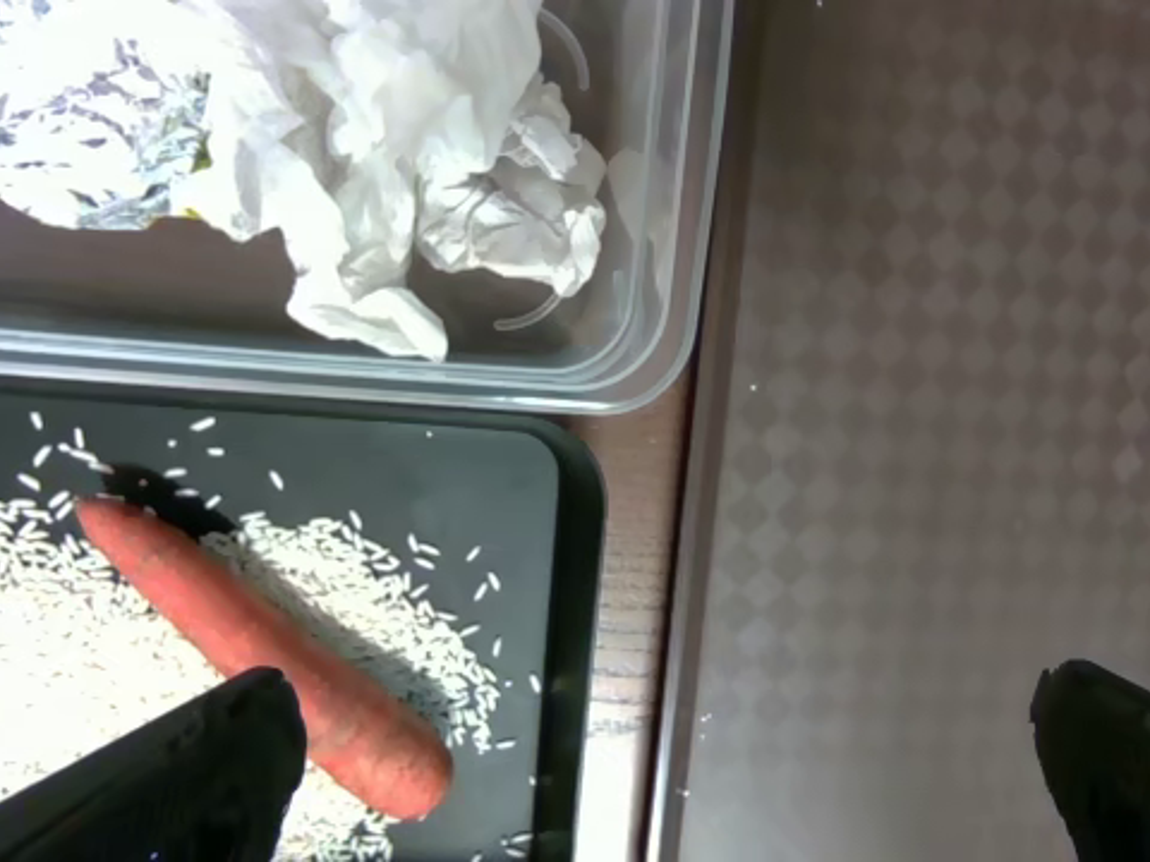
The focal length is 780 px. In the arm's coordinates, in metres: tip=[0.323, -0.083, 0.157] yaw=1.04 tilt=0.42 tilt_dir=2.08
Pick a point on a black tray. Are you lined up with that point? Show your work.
Black tray: at (549, 527)
Going straight down, the gripper lands at: (547, 487)
Error right in the picture ≈ 0.001 m
Error up in the picture ≈ -0.013 m
Picture right, in the arm's axes = (cos(yaw), sin(yaw)) = (cos(1.04), sin(1.04)) = (0.506, 0.862)
Picture up, in the arm's axes = (-sin(yaw), cos(yaw)) = (-0.862, 0.506)
Move = error right × picture right + error up × picture up = 0.001 × (0.506, 0.862) + (-0.013) × (-0.862, 0.506) = (0.012, -0.006) m
New position = tip + move = (0.323, -0.083) + (0.012, -0.006) = (0.335, -0.089) m
Distance to move = √(0.012² + (-0.006)²) = 0.013 m
Lined up (within 0.02 m)? 0.013 < 0.02, so yes
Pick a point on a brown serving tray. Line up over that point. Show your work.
Brown serving tray: at (1040, 360)
Going straight down, the gripper lands at: (547, 487)
Error right in the picture ≈ 0.180 m
Error up in the picture ≈ 0.043 m
Picture right, in the arm's axes = (cos(yaw), sin(yaw)) = (cos(1.04), sin(1.04)) = (0.506, 0.862)
Picture up, in the arm's axes = (-sin(yaw), cos(yaw)) = (-0.862, 0.506)
Move = error right × picture right + error up × picture up = 0.180 × (0.506, 0.862) + 0.043 × (-0.862, 0.506) = (0.054, 0.177) m
New position = tip + move = (0.323, -0.083) + (0.054, 0.177) = (0.377, 0.094) m
Distance to move = √(0.054² + 0.177²) = 0.185 m
Lined up before moving (within 0.02 m)? 0.185 ≥ 0.02, so no
